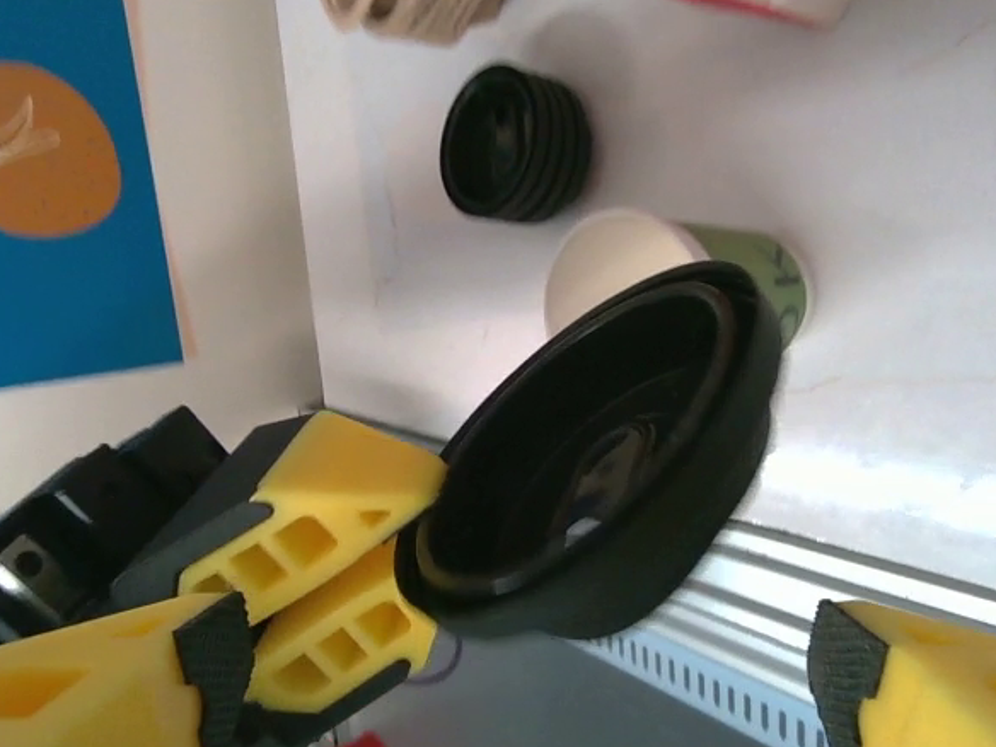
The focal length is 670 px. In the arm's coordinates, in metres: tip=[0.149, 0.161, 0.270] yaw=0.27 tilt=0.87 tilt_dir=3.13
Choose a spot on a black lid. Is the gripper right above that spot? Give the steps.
Black lid: at (604, 464)
Going straight down, the gripper lands at: (549, 616)
Error right in the picture ≈ -0.028 m (measured in the arm's xy plane; from this camera angle, the point appears right of the landing spot)
Error up in the picture ≈ 0.005 m
Picture right, in the arm's axes = (cos(yaw), sin(yaw)) = (cos(0.27), sin(0.27)) = (0.964, 0.267)
Picture up, in the arm's axes = (-sin(yaw), cos(yaw)) = (-0.267, 0.964)
Move = error right · picture right + error up · picture up = -0.028 · (0.964, 0.267) + 0.005 · (-0.267, 0.964) = (-0.028, -0.003) m
Goal = tip + move = (0.149, 0.161) + (-0.028, -0.003) = (0.121, 0.158) m
Length of the move = √((-0.028)² + (-0.003)²) = 0.028 m
Lined up (within 0.02 m)? 0.028 ≥ 0.02, so no
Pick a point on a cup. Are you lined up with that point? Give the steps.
Cup: at (619, 246)
Going straight down, the gripper lands at: (549, 616)
Error right in the picture ≈ -0.125 m (measured in the arm's xy plane; from this camera angle, the point appears right of the landing spot)
Error up in the picture ≈ 0.043 m
Picture right, in the arm's axes = (cos(yaw), sin(yaw)) = (cos(0.27), sin(0.27)) = (0.964, 0.267)
Picture up, in the arm's axes = (-sin(yaw), cos(yaw)) = (-0.267, 0.964)
Move = error right · picture right + error up · picture up = -0.125 · (0.964, 0.267) + 0.043 · (-0.267, 0.964) = (-0.132, 0.008) m
Goal = tip + move = (0.149, 0.161) + (-0.132, 0.008) = (0.017, 0.169) m
Length of the move = √((-0.132)² + 0.008²) = 0.132 m
Lined up (within 0.02 m)? 0.132 ≥ 0.02, so no
